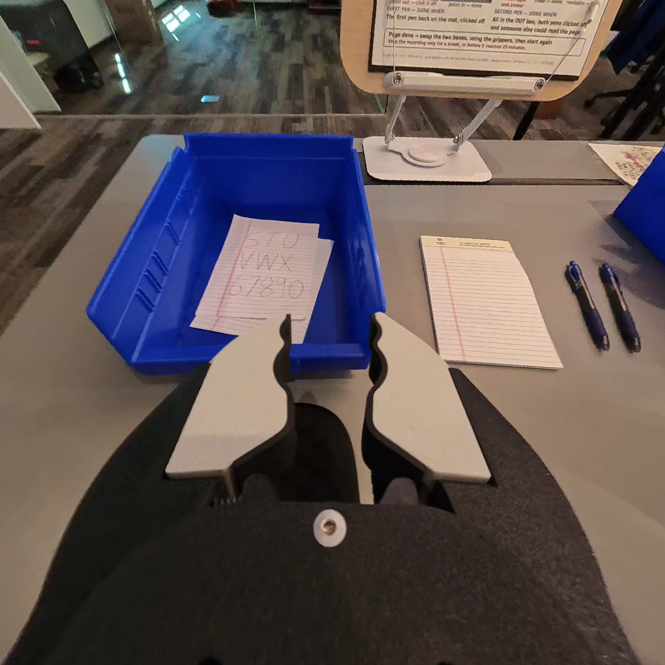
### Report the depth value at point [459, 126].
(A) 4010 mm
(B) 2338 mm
(B) 2338 mm

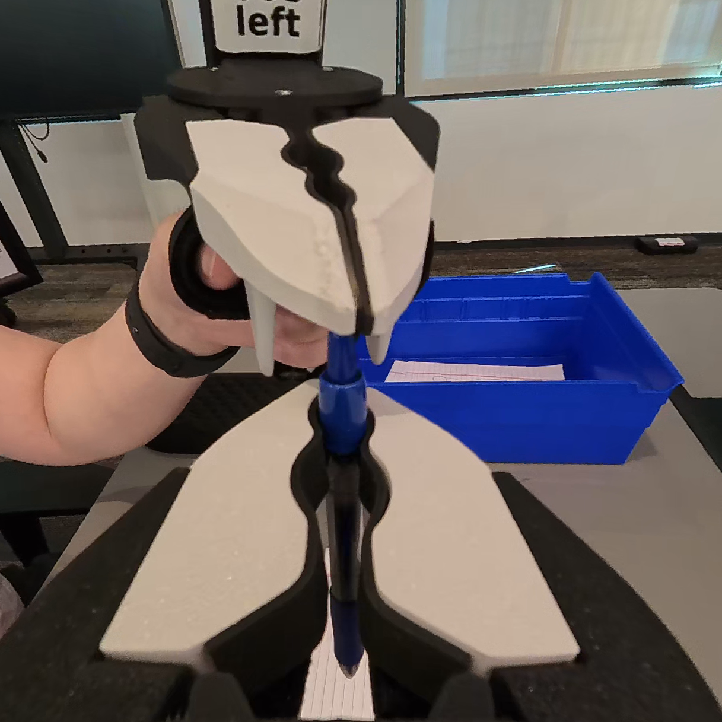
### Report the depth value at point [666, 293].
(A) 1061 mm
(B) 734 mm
(B) 734 mm

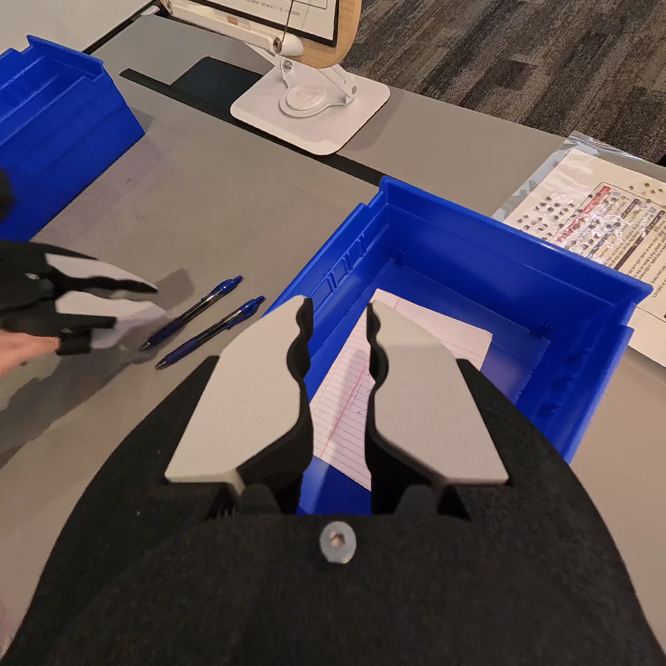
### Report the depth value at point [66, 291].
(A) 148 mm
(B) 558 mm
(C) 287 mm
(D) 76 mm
(C) 287 mm

